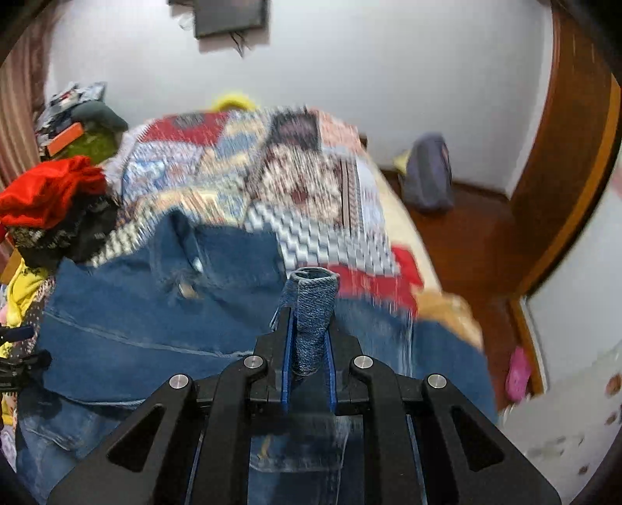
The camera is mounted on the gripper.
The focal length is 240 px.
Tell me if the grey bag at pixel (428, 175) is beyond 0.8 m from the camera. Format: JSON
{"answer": true}

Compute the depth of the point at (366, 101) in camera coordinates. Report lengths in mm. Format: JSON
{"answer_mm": 1141}

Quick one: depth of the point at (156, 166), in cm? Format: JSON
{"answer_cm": 50.5}

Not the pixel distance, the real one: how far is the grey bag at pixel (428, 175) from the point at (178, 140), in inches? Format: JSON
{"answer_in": 48.6}

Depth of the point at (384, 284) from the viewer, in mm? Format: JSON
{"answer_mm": 313}

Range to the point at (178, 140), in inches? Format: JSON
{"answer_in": 21.7}

